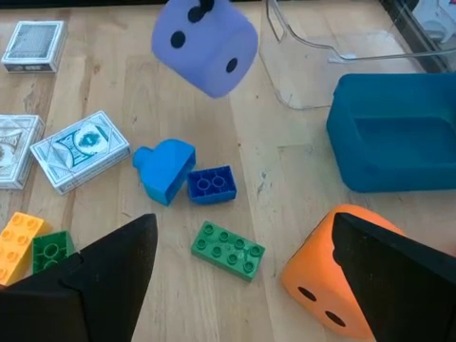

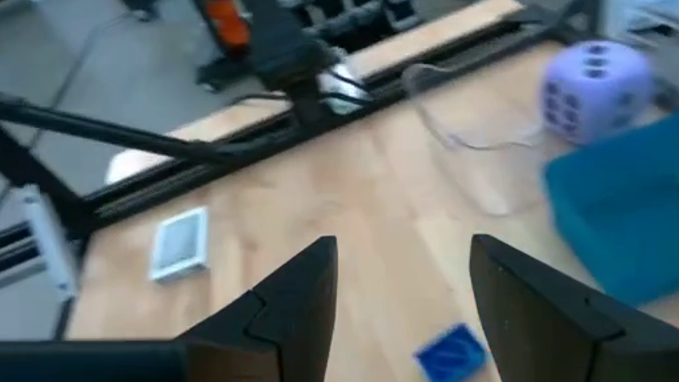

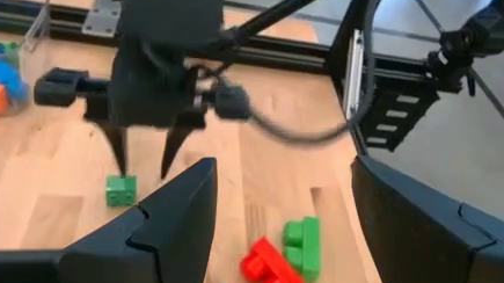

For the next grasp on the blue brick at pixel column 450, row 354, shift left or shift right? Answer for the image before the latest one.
right

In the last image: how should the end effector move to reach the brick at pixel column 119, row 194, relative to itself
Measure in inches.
left: 6; down: 7; forward: 10

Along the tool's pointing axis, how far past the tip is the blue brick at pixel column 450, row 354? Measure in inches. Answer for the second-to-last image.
7

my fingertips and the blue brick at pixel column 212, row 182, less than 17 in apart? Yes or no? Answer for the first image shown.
Yes

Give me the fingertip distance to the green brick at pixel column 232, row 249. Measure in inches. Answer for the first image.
7

